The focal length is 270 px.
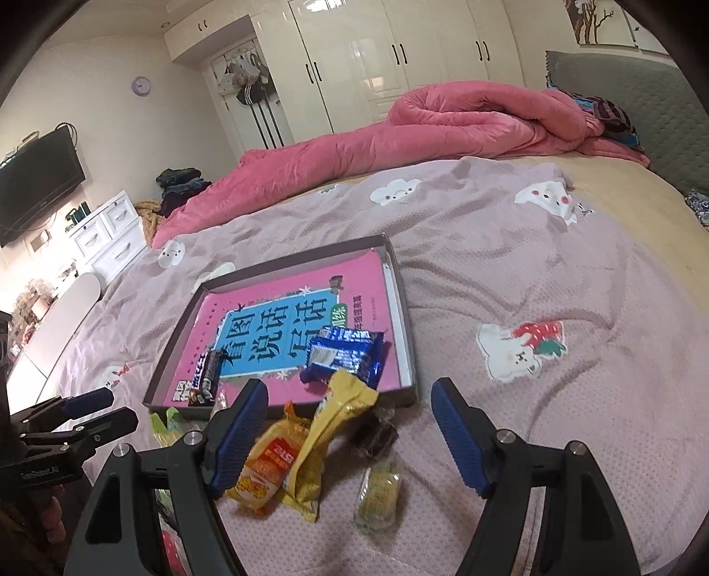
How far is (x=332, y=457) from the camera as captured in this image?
7.44 inches

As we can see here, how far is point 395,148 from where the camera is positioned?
0.642m

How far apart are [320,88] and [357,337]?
2.654 metres

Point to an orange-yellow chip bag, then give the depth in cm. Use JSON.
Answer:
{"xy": [266, 465], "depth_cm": 16.5}

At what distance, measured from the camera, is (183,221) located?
0.699m

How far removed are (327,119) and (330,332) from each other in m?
2.617

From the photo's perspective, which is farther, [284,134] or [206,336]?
[284,134]

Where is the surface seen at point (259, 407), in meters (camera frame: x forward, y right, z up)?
(0.101, -0.037, -0.040)

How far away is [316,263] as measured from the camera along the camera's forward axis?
0.375 meters

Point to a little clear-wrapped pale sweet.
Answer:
(379, 494)

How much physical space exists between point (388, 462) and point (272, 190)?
0.728 metres

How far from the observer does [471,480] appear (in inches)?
2.63

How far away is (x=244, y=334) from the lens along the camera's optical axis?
32.1 cm

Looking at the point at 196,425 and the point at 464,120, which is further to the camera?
the point at 464,120

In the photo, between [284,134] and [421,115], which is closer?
[421,115]

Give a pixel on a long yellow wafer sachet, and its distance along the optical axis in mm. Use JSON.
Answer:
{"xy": [328, 439], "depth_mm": 161}

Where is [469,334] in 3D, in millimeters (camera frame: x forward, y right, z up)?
(234, 109, -23)

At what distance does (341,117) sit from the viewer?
2098 millimetres

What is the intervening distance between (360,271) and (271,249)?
0.202 meters

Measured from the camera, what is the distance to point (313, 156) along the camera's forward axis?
68.4cm
